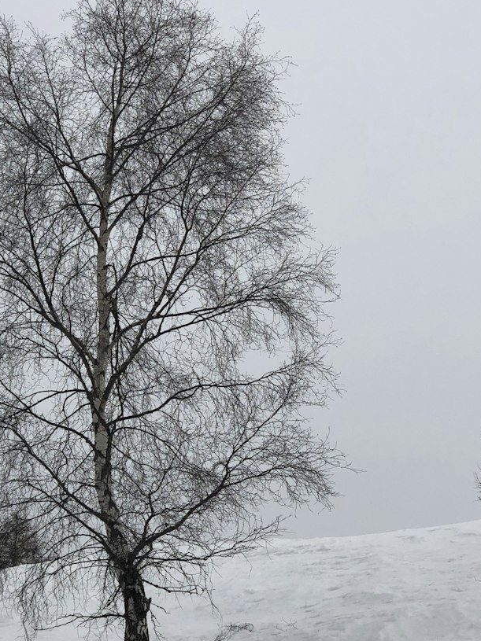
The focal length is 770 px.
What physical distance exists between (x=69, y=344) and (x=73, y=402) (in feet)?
2.75

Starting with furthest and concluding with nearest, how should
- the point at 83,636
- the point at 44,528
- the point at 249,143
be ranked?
the point at 83,636
the point at 249,143
the point at 44,528

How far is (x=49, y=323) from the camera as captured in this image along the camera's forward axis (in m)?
9.67

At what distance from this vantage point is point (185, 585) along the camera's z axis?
32.3ft

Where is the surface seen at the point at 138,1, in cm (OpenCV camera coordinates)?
(-136, -430, 1076)

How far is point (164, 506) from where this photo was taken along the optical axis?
854cm

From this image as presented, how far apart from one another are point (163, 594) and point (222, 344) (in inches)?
270

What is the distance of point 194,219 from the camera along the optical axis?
31.7 ft

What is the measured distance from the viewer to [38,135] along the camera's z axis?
10028 millimetres

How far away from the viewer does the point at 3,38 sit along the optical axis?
10.4m

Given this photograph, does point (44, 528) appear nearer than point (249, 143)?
Yes

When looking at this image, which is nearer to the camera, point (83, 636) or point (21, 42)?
point (21, 42)

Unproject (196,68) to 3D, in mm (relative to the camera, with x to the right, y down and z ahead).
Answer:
(-579, -3367, 10543)

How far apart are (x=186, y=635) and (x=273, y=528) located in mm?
4157

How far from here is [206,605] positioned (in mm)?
13140

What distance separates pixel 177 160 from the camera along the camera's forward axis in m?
10.1

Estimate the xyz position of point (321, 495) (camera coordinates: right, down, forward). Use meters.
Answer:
(0.93, 2.02, 8.71)

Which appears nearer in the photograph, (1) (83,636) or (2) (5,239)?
(2) (5,239)

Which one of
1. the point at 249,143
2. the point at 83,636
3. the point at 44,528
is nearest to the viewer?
the point at 44,528

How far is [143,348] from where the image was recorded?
9913mm

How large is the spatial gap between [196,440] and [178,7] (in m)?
5.99

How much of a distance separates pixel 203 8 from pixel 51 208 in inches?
140

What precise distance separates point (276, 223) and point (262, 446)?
9.83 ft
